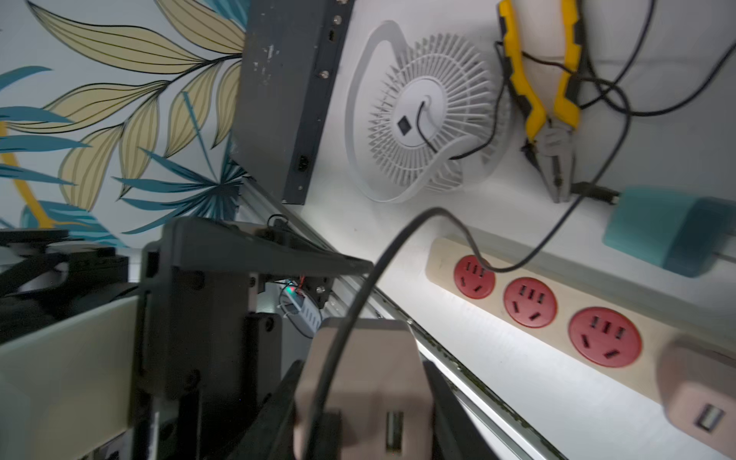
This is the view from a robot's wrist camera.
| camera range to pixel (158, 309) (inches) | 4 |
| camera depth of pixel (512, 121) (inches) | 9 |
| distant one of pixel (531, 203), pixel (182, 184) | pixel (182, 184) |
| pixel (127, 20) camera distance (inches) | 17 |
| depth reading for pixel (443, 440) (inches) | 3 |
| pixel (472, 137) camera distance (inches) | 7 |
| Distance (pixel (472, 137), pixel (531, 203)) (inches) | 4 |
